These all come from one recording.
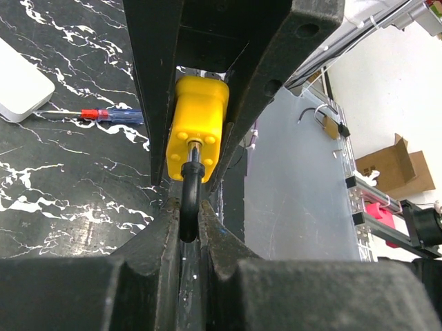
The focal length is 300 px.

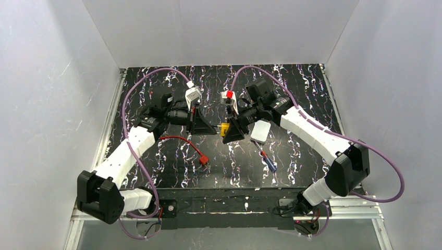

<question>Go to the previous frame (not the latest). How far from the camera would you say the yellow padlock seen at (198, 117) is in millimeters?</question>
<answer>roughly 135 millimetres</answer>
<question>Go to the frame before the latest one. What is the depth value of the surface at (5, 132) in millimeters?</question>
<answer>roughly 328 millimetres</answer>
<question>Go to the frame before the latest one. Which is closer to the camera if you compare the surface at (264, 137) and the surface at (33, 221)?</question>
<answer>the surface at (33, 221)</answer>
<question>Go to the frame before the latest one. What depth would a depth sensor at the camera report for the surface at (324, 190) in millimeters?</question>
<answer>roughly 766 millimetres</answer>
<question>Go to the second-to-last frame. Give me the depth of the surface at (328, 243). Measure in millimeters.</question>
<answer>roughly 684 millimetres</answer>
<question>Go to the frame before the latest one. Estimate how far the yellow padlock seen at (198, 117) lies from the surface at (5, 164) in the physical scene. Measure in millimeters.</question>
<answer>roughly 297 millimetres</answer>
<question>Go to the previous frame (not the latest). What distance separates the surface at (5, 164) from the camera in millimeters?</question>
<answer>roughly 315 millimetres</answer>
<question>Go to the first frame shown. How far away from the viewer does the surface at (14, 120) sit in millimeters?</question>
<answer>roughly 335 millimetres</answer>
